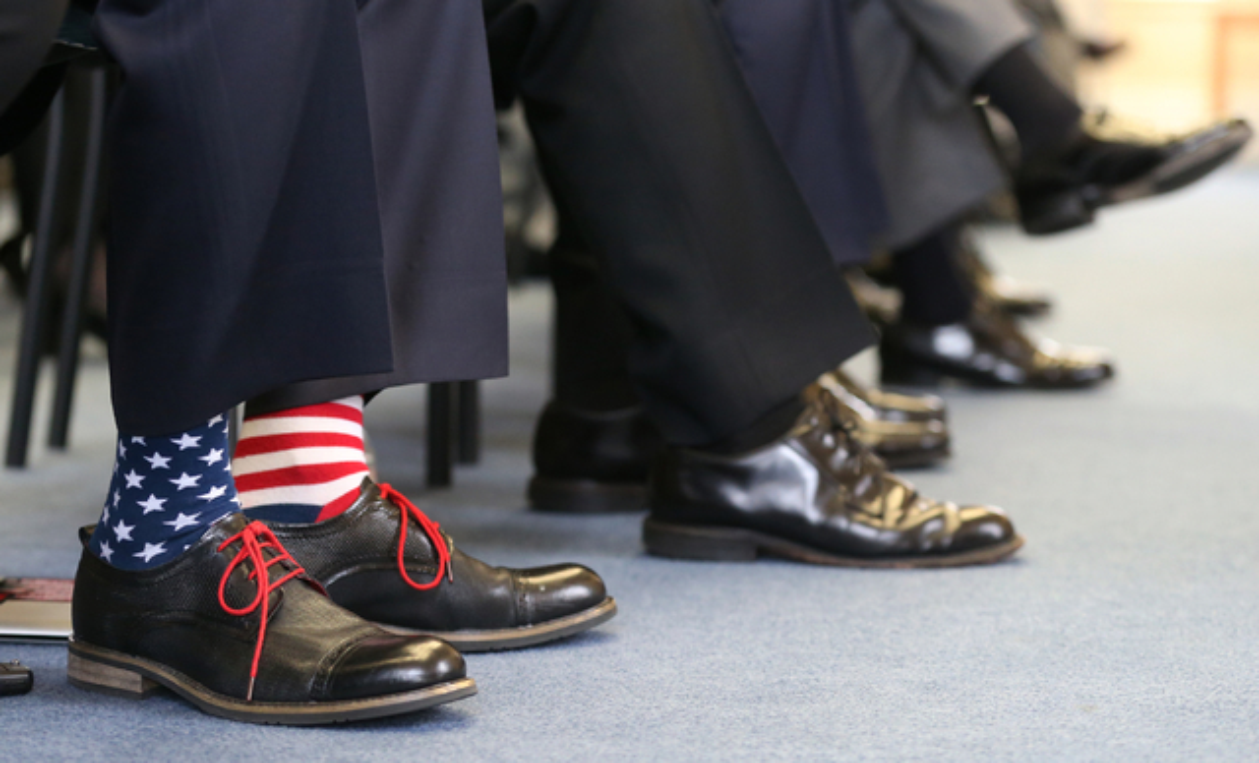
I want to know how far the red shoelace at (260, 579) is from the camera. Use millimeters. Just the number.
1452
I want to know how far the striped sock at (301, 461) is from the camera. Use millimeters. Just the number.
1572
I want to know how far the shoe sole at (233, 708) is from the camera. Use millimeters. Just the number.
1435
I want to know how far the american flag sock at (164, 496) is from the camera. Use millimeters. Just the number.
1462
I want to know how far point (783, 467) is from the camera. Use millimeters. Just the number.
1890
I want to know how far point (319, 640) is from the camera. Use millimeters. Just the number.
1438
